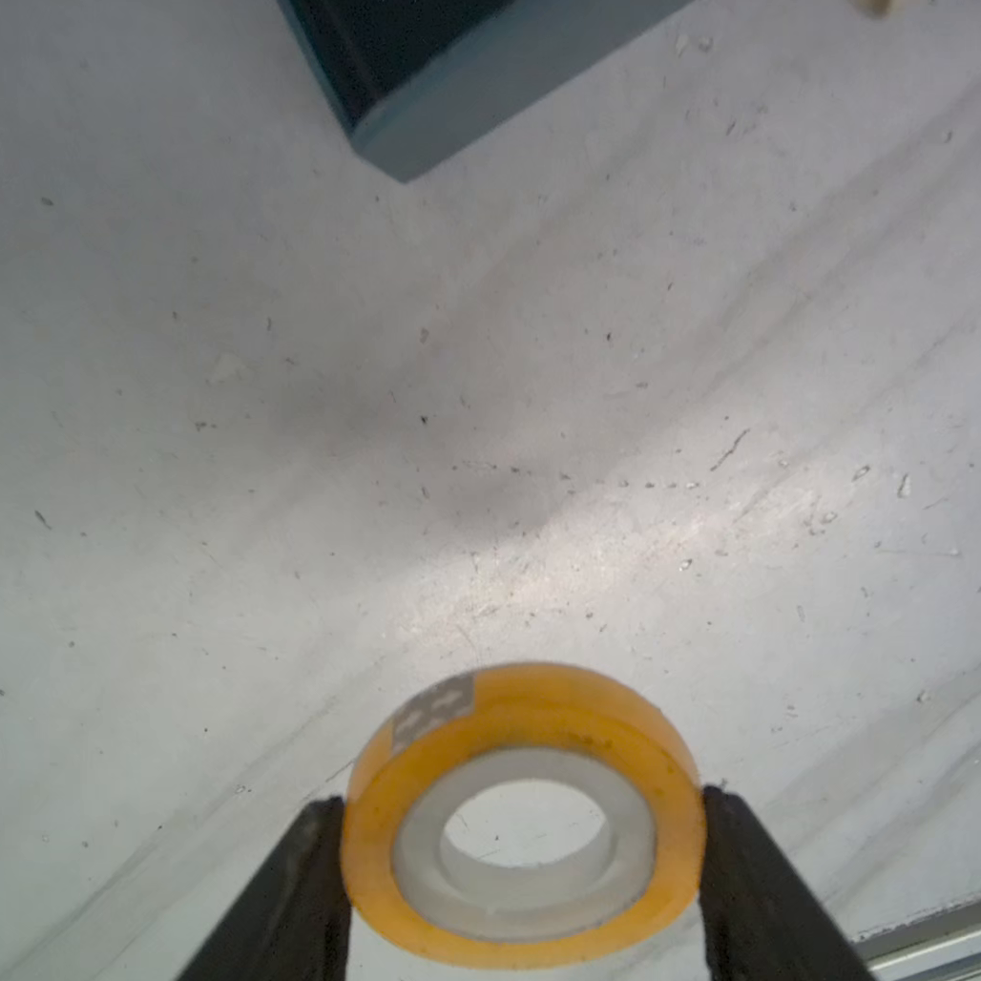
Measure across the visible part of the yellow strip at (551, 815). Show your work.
True span ≈ 4.9 cm
Edges: (344, 815), (703, 815)
Apparent span = 703 − 344 = 359 px
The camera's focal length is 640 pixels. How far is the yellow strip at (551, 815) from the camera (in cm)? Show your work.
Distance from the camera = focal length × true span ÷ apparent span = 640 × 4.9 ÷ 359 = 8.7 cm
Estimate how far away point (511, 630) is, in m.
0.17
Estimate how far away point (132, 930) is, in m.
0.19
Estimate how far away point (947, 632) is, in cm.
18.3
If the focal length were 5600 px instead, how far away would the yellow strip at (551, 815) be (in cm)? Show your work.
Distance from the camera = focal length × true span ÷ apparent span = 5600 × 4.9 ÷ 359 = 76.4 cm
